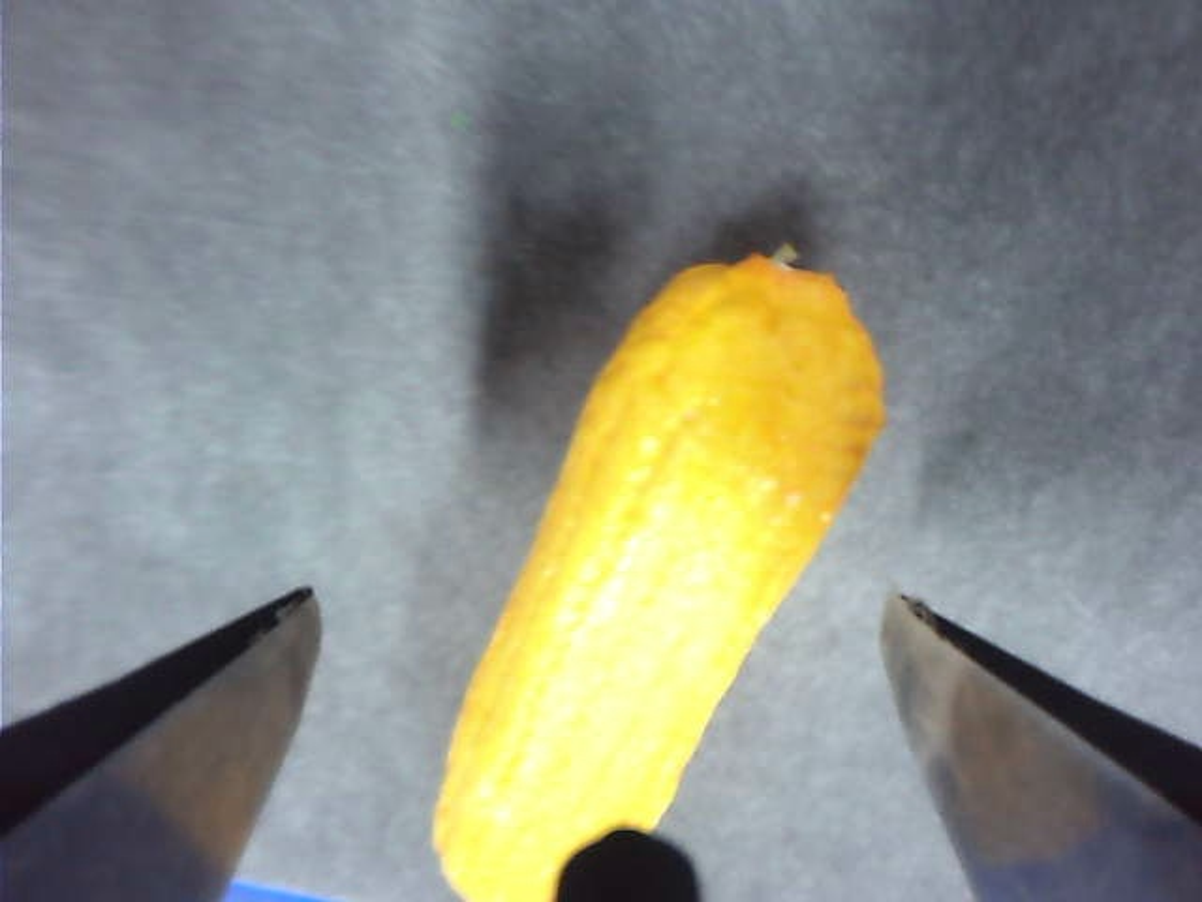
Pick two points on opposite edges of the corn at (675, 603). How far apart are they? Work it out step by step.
Physical span ≈ 4.0 cm
Edges: (538, 530), (752, 644)
Span in the image = √((752 − 538)² + (644 − 530)²) = 242 px
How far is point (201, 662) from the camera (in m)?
0.101
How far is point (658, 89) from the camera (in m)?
0.145
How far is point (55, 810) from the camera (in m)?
0.074
